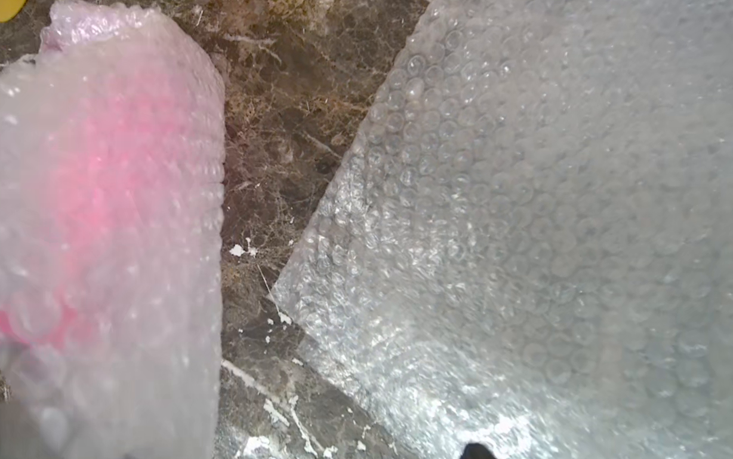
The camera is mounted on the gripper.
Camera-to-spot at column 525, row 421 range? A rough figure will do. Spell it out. Twenty centimetres
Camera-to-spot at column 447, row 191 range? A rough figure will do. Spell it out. Twenty-two centimetres
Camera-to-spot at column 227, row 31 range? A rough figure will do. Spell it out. Thirty centimetres
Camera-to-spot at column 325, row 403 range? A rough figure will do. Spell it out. Twenty-three centimetres
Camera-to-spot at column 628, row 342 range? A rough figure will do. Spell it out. Nineteen centimetres
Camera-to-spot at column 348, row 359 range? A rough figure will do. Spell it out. Twenty-three centimetres
